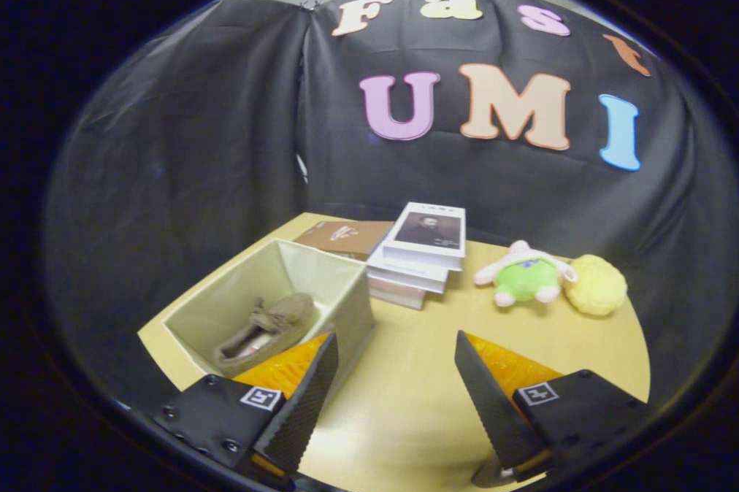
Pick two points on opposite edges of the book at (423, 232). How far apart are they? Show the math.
Real span ≈ 17.0 cm
Edges: (391, 227), (465, 240)
Span in the image = √((465 − 391)² + (240 − 227)²) = 75 px
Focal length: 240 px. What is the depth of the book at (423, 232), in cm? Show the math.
Distance from the camera = focal length × real span ÷ span in the image = 240 × 17.0 ÷ 75 = 54.4 cm
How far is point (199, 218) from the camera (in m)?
0.59
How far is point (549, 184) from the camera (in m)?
0.66
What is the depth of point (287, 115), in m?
0.77
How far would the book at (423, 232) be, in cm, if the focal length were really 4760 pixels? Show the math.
Distance from the camera = focal length × real span ÷ span in the image = 4760 × 17.0 ÷ 75 = 1078.9 cm
